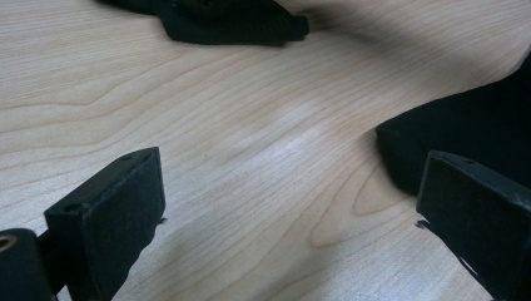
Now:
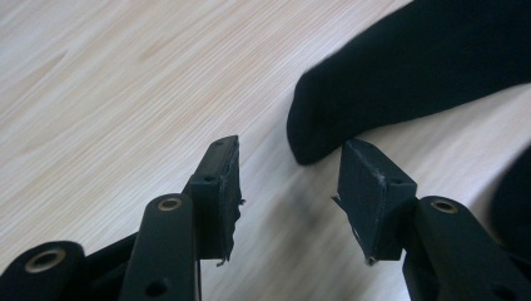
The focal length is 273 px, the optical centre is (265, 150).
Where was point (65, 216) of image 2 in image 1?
[13, 50]
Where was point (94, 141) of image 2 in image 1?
[70, 11]
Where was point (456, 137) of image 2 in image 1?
[364, 95]
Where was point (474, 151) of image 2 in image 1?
[373, 105]
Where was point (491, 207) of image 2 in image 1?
[377, 137]
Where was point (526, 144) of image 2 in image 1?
[405, 111]
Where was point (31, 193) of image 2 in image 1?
out of view
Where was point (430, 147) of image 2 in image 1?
[346, 95]
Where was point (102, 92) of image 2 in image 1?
out of view
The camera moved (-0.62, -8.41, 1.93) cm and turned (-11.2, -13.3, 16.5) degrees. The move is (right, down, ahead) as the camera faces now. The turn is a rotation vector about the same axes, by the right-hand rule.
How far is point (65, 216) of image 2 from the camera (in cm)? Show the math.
Match in image 1: (13, 50)
Lens distortion: small
Without the rotation = (13, 50) rotated by (11.2, 13.3, -16.5) degrees = (78, 70)
Parallax in y = 70 − 216 = -146 px
Pixels from centre = 70 − 150 = -80 px
Depth = (focal length × move down − pixels from centre × move ahead) / parallax = (273 × (-8.41) − (-80) × 1.93) / (-146) = (-2295.93 − (-154.4)) / (-146) = -2141.53 / (-146) = 14.7 cm
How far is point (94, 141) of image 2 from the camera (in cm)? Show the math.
Match in image 1: (70, 11)
Lens distortion: small
Without the rotation = (70, 11) rotated by (11.2, 13.3, -16.5) degrees = (104, 16)
Parallax in y = 16 − 141 = -125 px
Pixels from centre = 16 − 150 = -134 px
Depth = (focal length × move down − pixels from centre × move ahead) / parallax = (273 × (-8.41) − (-134) × 1.93) / (-125) = (-2295.93 − (-258.62)) / (-125) = -2037.31 / (-125) = 16.3 cm
